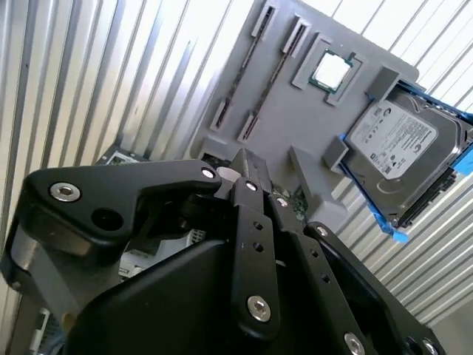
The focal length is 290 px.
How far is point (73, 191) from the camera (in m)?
0.071
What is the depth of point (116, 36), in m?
0.318
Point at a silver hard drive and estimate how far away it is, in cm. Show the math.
Pixel: (406, 142)
Endpoints: (364, 191), (445, 110)
Size in the image = sqrt((445 - 364)**2 + (191 - 110)**2) = 115 px
True size ~ 10.1 cm
Distance = focal length * true size / size in the image = 290 * 10.1 / 115 = 25.5 cm
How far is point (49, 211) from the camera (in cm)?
6.3
